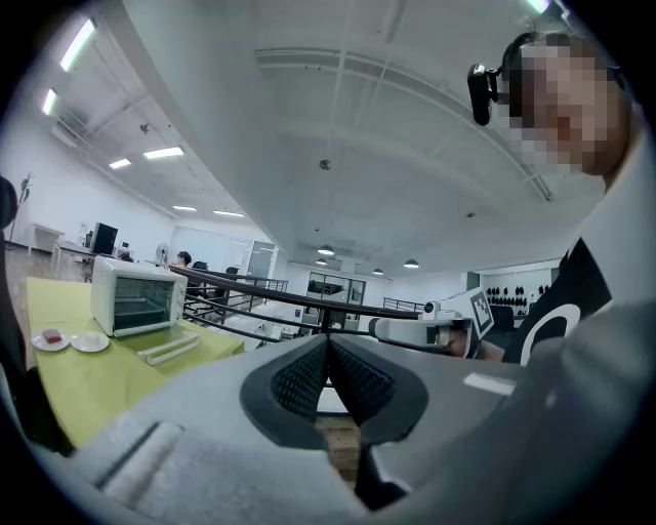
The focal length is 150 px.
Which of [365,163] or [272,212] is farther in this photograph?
[272,212]

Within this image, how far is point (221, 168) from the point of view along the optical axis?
1504 millimetres

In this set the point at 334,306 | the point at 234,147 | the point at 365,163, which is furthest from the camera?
the point at 365,163

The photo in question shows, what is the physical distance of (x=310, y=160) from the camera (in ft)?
8.759

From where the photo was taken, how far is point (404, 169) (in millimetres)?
2527

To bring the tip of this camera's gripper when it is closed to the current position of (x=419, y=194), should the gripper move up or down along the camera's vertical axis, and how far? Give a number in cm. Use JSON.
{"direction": "up", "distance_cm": 150.8}

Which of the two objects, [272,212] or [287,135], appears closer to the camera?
[287,135]

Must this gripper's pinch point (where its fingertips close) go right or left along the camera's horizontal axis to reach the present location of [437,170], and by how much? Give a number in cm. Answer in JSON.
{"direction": "right", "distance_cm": 210.7}

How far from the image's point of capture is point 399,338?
0.492 feet

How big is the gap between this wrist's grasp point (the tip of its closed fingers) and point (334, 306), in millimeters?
1030

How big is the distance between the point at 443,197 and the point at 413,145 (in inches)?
59.81

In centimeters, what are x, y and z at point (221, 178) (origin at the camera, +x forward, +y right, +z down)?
(166.3, -136.8, -106.0)

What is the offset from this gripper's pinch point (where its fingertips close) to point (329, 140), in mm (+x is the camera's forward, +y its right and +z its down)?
(2143, 45, -2078)

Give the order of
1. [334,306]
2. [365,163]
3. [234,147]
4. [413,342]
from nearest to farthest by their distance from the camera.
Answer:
[413,342]
[334,306]
[234,147]
[365,163]

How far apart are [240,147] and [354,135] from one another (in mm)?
1755

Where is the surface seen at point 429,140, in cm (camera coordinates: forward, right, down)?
(188.3, 170.5, -195.9)

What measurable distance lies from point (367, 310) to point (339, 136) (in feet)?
8.689

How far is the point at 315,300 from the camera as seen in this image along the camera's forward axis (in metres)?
1.104

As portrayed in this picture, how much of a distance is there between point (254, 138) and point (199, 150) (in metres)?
0.944

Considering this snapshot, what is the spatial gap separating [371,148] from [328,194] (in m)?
1.464

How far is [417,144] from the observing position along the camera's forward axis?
78.80 inches

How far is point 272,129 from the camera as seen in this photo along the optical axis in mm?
2063

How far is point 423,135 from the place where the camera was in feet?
6.051

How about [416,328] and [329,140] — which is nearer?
[416,328]

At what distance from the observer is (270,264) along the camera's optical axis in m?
5.627

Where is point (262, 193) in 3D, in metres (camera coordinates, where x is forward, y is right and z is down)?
(2.698, -1.211, -1.270)

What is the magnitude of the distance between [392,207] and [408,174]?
39.63 inches
